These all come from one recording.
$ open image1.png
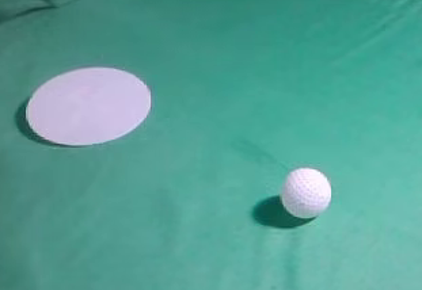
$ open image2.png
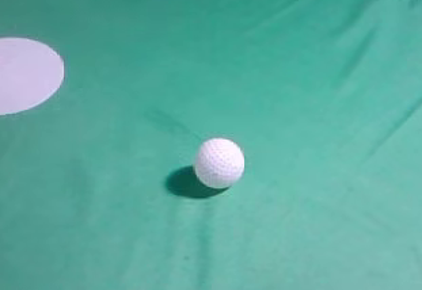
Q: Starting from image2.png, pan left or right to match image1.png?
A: left
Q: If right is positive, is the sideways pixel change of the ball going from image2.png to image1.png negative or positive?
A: positive
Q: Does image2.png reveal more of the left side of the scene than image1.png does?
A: no
